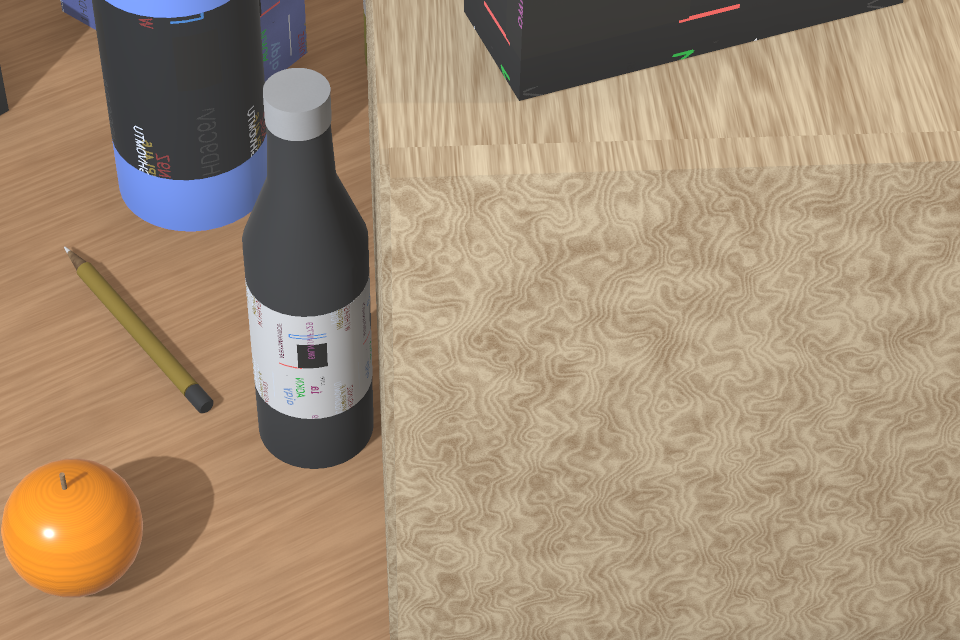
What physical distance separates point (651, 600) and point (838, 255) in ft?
0.755

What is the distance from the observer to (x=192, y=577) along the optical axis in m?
1.062

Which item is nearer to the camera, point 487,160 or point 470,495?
point 487,160

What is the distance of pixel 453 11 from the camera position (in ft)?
2.789

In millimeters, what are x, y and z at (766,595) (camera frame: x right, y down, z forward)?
(132, 127, 994)

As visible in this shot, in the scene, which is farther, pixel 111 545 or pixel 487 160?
pixel 111 545

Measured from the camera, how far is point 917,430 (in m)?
0.911

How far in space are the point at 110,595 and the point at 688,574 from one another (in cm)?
28.5

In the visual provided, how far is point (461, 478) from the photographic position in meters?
0.916

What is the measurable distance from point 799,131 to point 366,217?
466 millimetres

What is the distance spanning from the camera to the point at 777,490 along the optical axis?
936 millimetres

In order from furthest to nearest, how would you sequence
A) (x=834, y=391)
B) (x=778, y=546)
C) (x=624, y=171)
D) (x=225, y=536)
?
(x=225, y=536) → (x=778, y=546) → (x=834, y=391) → (x=624, y=171)

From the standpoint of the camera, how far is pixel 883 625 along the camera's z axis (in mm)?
1018

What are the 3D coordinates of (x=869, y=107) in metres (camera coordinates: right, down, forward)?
(0.147, -0.080, 0.816)

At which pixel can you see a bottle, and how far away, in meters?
[308, 286], 1.009 meters

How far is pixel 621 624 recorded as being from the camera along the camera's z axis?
1.004 m

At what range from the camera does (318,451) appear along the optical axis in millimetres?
1099

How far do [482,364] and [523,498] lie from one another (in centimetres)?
9.0
